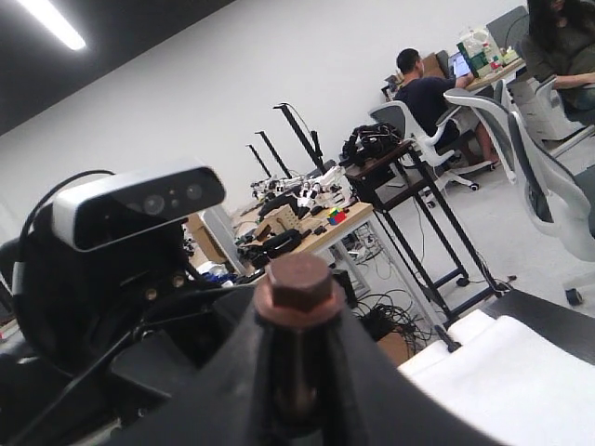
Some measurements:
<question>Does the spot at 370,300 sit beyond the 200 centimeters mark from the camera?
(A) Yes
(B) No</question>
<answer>(A)</answer>
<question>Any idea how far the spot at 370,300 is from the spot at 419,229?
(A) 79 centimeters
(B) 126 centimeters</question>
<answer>(A)</answer>
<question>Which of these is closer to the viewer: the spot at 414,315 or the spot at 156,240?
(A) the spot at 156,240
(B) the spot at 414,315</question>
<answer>(A)</answer>
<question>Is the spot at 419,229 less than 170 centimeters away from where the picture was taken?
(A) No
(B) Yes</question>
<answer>(A)</answer>
